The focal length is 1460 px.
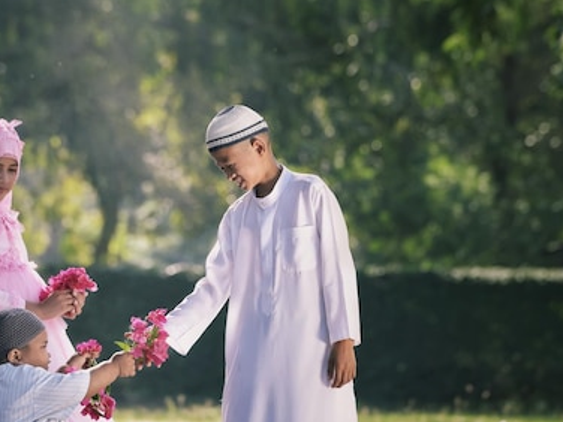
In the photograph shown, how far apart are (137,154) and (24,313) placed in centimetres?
3405

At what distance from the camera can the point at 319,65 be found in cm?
3277

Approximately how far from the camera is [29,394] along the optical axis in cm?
642

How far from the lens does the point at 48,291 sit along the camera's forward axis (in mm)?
7271

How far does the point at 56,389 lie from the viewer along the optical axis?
6.39 metres

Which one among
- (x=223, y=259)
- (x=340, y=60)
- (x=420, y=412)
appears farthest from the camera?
(x=340, y=60)

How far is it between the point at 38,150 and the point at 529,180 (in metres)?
14.0

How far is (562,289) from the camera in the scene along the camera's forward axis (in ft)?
71.7

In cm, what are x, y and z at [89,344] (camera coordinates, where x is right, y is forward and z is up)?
(-92, 693, -64)

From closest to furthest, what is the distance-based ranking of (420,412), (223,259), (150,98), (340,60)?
(223,259), (420,412), (340,60), (150,98)

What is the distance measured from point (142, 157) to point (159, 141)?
9.51 ft

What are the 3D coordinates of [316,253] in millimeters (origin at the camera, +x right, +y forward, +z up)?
(164, 6796, -199)

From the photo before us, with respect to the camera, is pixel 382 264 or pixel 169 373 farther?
pixel 382 264

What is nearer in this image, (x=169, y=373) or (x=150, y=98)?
(x=169, y=373)

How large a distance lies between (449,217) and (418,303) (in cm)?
1244

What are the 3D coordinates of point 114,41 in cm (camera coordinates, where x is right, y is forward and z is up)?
(-439, 3836, 447)

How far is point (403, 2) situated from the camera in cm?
2505

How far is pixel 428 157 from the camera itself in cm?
3623

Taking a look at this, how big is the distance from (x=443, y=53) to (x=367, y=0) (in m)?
9.56

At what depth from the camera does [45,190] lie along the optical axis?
1808 inches

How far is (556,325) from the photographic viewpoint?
71.5ft

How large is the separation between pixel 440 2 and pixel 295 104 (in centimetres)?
1268

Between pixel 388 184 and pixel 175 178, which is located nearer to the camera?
pixel 388 184
